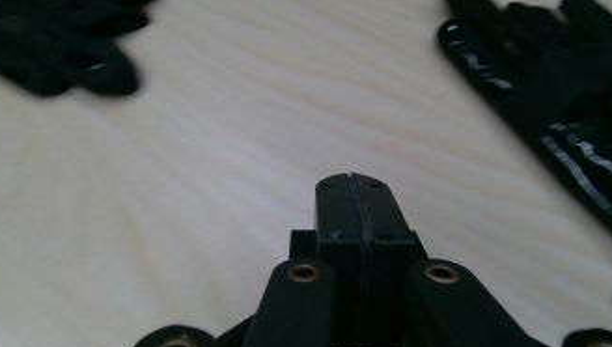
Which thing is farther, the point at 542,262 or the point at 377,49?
the point at 377,49

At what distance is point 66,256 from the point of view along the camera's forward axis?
14.9 centimetres

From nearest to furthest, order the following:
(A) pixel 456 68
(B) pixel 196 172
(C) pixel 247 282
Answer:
1. (C) pixel 247 282
2. (B) pixel 196 172
3. (A) pixel 456 68

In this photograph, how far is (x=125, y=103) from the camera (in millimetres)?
189

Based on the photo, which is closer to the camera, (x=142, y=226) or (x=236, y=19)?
(x=142, y=226)

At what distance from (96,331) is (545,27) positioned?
24.1cm

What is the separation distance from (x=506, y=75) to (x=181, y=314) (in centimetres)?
17.0

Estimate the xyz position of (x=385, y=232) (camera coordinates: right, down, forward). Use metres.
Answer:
(0.016, 0.012, 0.081)

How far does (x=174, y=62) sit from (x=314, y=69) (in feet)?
0.232

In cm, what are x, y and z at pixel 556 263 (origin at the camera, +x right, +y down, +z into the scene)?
(9.0, 3.3, 14.5)

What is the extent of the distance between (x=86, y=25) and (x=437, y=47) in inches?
6.89

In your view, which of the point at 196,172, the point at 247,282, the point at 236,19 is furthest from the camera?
the point at 236,19

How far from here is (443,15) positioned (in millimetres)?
219

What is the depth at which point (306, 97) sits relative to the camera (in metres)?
0.190

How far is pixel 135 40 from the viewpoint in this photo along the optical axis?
21.4 cm

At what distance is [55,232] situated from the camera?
0.506 feet

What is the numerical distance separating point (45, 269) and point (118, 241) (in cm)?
2.7

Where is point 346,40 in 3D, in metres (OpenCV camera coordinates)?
(0.021, -0.069, 0.211)

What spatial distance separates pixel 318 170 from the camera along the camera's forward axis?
0.168 meters

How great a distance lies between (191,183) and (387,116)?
90 mm

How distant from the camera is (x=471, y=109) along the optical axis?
18.4 centimetres

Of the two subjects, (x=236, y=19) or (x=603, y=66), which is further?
(x=236, y=19)

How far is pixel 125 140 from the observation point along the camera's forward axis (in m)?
0.178
